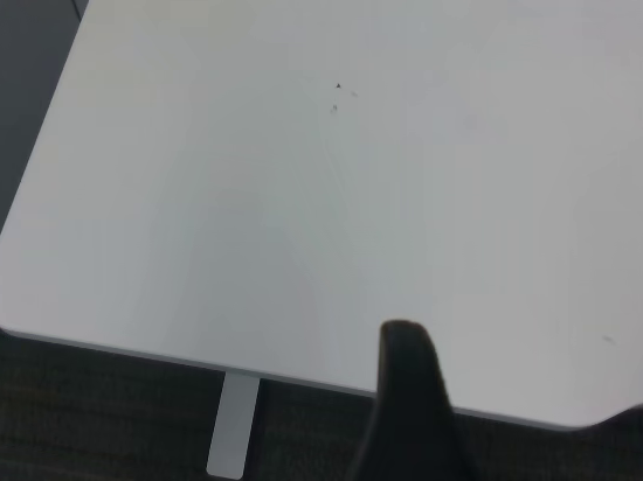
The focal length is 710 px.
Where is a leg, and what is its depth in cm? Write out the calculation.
Pixel: (227, 458)
Edge pixels: (215, 423), (250, 429)
Span in the image = √((250 − 215)² + (429 − 423)²) = 36 px
Real span ≈ 6.0 cm
Distance from the camera = focal length × real span ÷ span in the image = 710 × 6.0 ÷ 36 = 118.3 cm
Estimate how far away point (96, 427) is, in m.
1.248
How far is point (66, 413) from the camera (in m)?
1.259
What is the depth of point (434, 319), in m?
0.483
